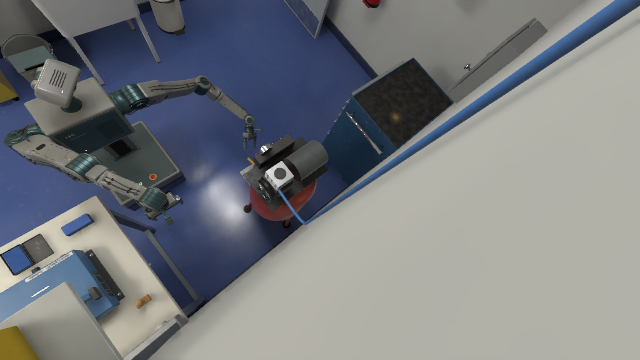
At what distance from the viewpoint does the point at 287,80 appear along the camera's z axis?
280.8 centimetres

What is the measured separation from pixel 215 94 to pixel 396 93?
1.22 m

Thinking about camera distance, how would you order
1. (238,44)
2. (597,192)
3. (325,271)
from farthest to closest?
1. (238,44)
2. (325,271)
3. (597,192)

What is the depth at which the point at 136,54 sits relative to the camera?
96.79 inches

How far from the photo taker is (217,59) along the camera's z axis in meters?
2.66

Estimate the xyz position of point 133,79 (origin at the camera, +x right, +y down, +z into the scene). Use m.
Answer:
(-1.667, -0.898, 2.382)

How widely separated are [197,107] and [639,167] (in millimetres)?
2765

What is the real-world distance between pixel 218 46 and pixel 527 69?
302.0cm

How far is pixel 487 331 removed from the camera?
54mm

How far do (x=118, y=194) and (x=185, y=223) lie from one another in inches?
19.65

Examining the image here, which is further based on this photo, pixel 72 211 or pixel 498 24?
pixel 498 24

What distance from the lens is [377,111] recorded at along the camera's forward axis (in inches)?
70.02

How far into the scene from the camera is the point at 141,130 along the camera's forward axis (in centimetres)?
201.9

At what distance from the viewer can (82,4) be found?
1.70 meters

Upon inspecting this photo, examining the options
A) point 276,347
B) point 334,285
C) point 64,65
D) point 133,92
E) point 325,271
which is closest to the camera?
point 276,347

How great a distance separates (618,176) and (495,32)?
251.6 cm

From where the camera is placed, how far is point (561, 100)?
0.15m

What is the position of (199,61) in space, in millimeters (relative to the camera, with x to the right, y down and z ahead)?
(-1178, -1159, 2605)

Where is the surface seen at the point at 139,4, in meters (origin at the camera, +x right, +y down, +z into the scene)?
(-1.699, -1.652, 2.508)

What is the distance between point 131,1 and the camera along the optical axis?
6.177 feet

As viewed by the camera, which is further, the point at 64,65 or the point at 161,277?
the point at 161,277

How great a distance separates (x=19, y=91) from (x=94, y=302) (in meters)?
2.15
